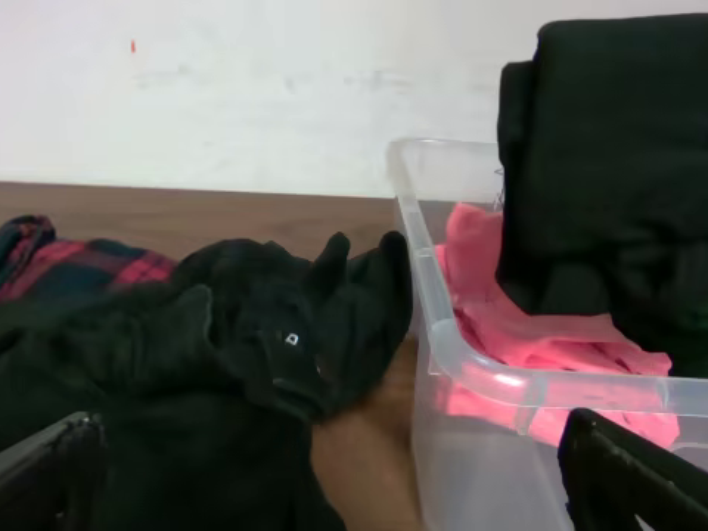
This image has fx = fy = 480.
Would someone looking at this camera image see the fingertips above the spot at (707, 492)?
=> yes
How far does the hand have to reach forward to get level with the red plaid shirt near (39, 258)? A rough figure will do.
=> 25 cm
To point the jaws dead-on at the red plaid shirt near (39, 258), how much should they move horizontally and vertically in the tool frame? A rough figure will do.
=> left: 21 cm and down: 8 cm
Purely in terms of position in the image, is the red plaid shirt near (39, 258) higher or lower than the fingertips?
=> higher
